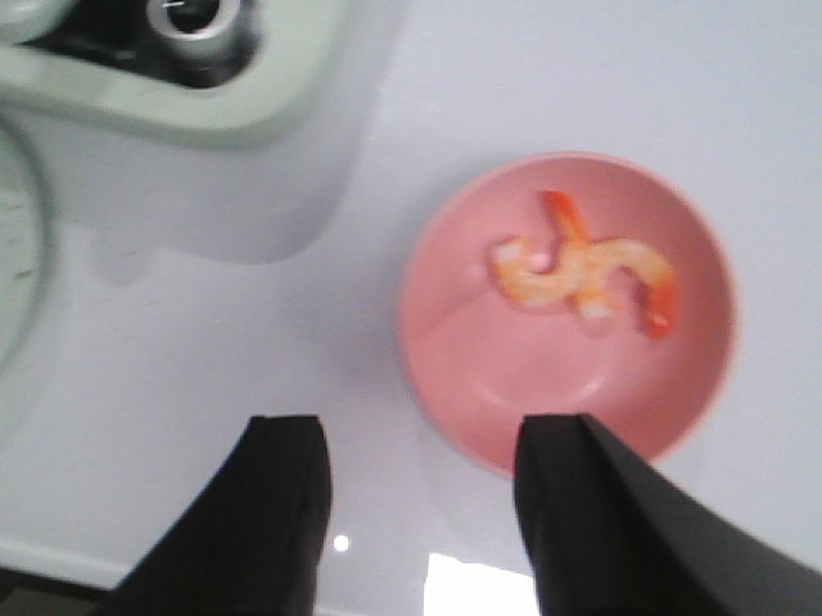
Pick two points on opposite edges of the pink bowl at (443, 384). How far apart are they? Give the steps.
Physical span: about 13.7 cm
Opposite edges: (399, 327), (733, 294)
Span in the image = sqrt((733 - 399)^2 + (327 - 294)^2) = 336 px
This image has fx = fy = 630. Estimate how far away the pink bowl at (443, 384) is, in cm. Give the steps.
Depth = focal length * physical span / span in the image = 630 * 13.7 / 336 = 25.7 cm
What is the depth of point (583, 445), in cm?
10.1
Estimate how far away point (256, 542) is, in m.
0.08
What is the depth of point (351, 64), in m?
0.34
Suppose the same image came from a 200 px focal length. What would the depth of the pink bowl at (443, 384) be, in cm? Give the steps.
Depth = focal length * physical span / span in the image = 200 * 13.7 / 336 = 8.2 cm
